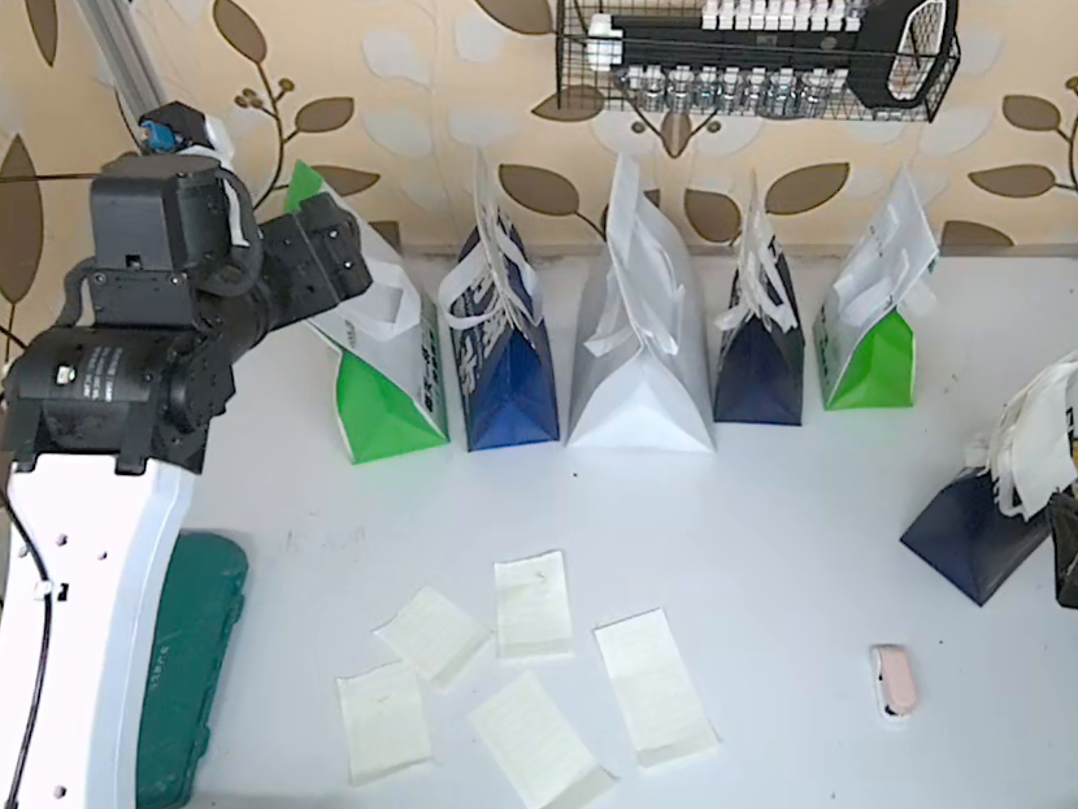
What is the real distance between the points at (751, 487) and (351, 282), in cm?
51.1
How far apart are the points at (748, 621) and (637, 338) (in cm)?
28.9
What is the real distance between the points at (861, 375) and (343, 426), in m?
0.555
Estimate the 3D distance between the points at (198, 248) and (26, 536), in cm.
15.8
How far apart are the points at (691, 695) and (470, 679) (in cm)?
20.5
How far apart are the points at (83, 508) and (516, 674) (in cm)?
55.2
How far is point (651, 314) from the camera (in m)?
0.924
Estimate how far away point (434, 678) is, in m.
0.886
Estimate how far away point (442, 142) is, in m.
1.138
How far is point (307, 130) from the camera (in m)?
1.123
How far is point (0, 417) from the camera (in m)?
0.870
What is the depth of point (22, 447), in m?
0.418
